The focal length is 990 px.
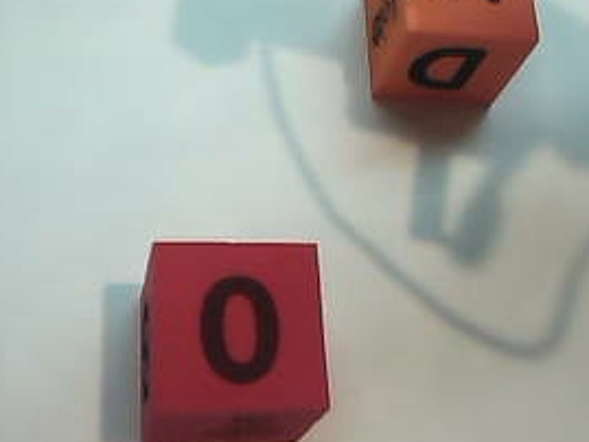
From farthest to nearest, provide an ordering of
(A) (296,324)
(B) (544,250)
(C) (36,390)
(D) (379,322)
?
(B) (544,250)
(D) (379,322)
(C) (36,390)
(A) (296,324)

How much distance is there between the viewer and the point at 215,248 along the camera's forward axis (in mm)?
300

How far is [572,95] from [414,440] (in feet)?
0.526

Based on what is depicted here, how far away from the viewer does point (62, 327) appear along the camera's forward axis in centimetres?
33.4

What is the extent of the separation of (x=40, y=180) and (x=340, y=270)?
0.364 feet

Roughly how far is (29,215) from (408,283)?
13.6cm

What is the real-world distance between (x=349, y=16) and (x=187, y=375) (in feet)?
0.594

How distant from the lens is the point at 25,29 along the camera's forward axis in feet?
1.223

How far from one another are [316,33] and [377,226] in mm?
85

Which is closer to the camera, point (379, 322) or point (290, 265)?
point (290, 265)

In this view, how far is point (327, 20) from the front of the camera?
40.0 cm

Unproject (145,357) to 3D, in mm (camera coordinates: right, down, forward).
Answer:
(-45, 41, 305)

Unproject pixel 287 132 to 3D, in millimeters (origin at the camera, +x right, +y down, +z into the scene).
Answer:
(-3, -34, 377)

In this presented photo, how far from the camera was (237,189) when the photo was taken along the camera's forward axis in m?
0.364

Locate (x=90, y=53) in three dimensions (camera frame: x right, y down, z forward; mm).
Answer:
(-78, -64, 374)

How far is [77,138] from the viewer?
14.16 inches

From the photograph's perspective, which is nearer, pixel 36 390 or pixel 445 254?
pixel 36 390

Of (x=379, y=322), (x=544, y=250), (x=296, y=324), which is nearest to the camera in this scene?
(x=296, y=324)

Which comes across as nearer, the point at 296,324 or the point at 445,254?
the point at 296,324

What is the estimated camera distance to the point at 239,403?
285 millimetres

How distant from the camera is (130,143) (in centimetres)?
36.3

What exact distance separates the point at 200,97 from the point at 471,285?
0.404 feet

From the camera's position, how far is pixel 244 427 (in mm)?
306
